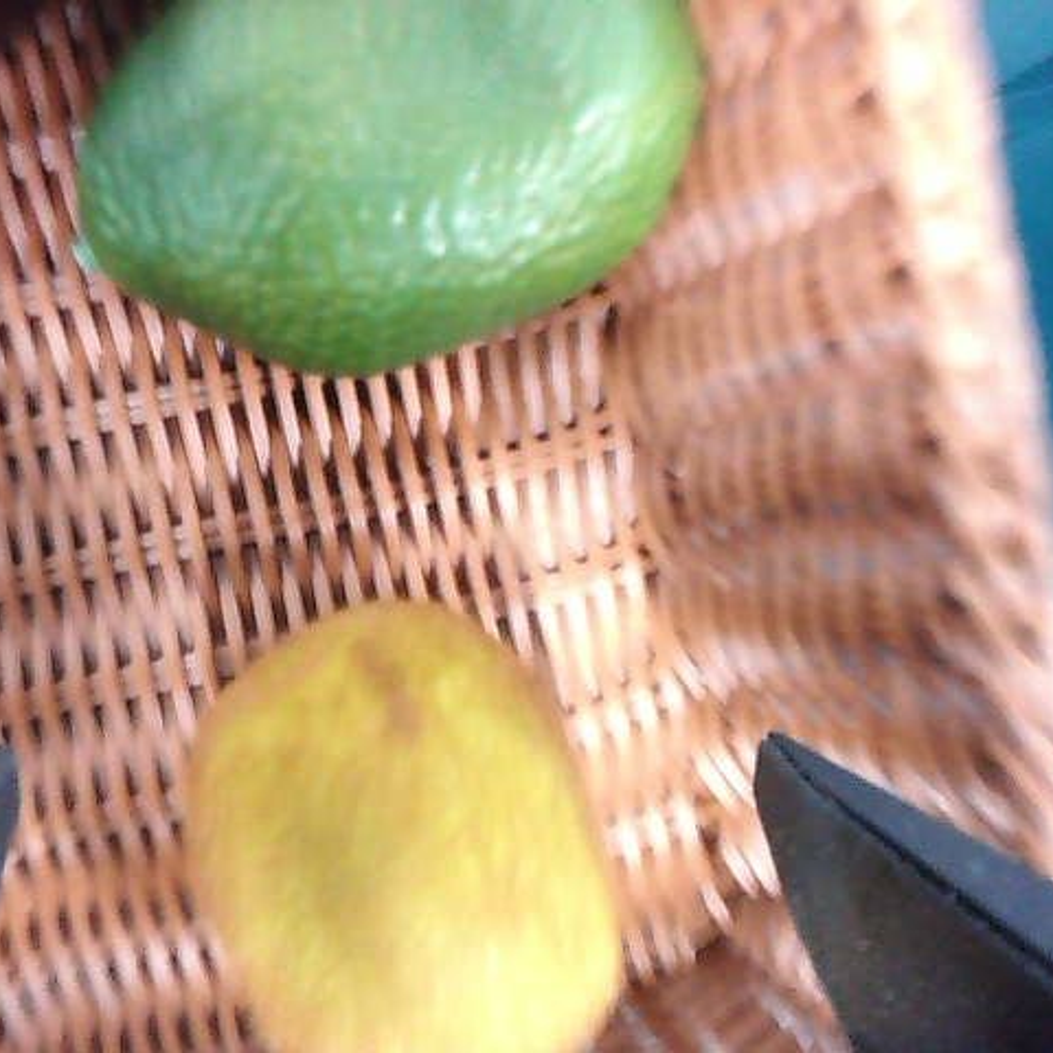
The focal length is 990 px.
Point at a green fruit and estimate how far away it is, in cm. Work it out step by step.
Pixel: (354, 185)
Edge pixels: (82, 187), (670, 187)
Size in pixels = 670 - 82 = 588 px
Actual size ~ 7.9 cm
Distance from the camera = focal length * actual size / size in pixels = 990 * 7.9 / 588 = 13.3 cm
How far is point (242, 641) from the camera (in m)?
0.17
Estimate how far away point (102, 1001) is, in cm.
17.6
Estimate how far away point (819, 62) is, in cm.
12.2
